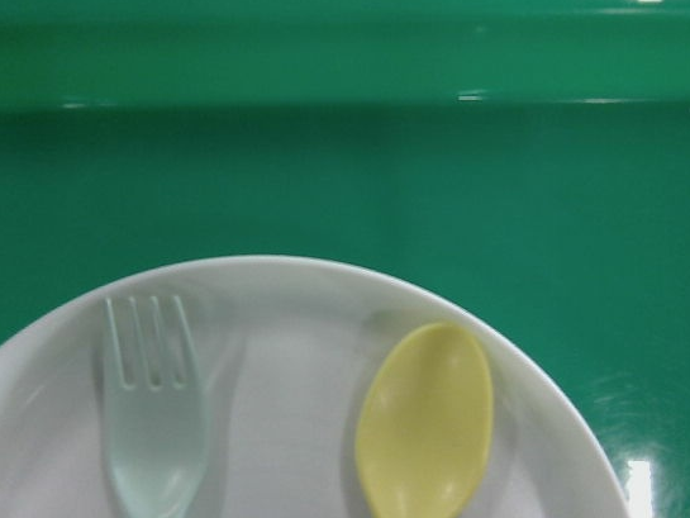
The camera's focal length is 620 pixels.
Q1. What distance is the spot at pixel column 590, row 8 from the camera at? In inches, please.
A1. 5 inches.

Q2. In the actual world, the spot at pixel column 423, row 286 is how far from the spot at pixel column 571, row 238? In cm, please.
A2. 4 centimeters.

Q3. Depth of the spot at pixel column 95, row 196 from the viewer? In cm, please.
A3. 17 centimeters.

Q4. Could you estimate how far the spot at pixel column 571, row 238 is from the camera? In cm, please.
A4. 16 centimeters.

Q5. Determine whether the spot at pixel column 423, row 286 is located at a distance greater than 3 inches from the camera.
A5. Yes.

